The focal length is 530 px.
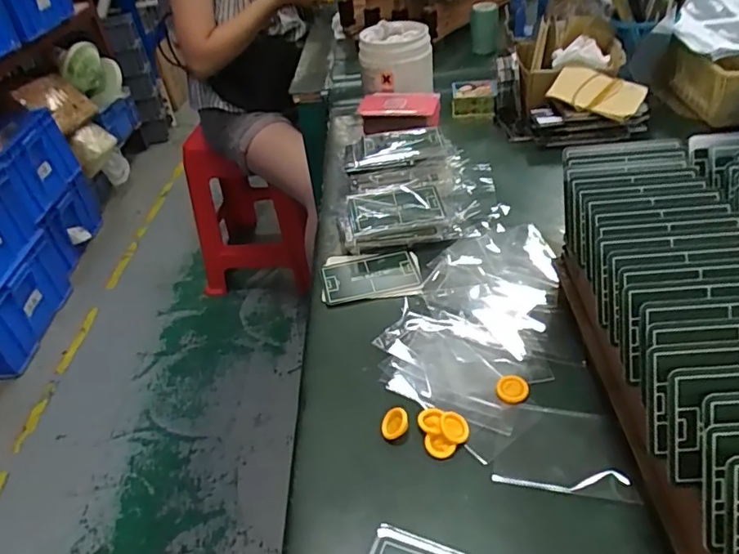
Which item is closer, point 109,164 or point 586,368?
point 586,368

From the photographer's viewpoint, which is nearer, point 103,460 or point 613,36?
point 613,36

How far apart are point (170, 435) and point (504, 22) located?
111.7 centimetres

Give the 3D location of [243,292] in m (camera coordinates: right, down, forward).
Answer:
(-0.399, 0.050, 1.687)

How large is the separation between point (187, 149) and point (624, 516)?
4.723 ft

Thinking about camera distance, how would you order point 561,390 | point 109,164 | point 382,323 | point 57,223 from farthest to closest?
point 109,164
point 57,223
point 382,323
point 561,390

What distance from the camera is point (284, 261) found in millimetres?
1642

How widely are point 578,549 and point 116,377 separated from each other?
1.416 metres

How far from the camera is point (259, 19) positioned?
118.7 centimetres

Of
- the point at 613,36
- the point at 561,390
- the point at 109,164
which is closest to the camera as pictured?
the point at 561,390

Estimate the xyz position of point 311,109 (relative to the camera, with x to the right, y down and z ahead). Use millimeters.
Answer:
(-136, -392, 1247)

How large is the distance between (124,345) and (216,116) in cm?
73.5

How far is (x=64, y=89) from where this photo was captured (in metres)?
2.087

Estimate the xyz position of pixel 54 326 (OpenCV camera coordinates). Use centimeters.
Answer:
(-96.1, 15.1, 162.9)

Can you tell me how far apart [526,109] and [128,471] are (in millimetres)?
1118

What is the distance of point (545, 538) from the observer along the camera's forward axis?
288 mm

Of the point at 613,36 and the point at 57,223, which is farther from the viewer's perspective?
the point at 57,223

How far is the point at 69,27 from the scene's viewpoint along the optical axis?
2.304 m

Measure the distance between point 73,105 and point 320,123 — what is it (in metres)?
1.293

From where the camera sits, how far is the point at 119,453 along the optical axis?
1.243 metres

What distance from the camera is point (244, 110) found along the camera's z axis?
1.299m

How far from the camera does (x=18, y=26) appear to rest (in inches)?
68.37

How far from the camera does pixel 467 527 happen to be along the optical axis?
0.970ft
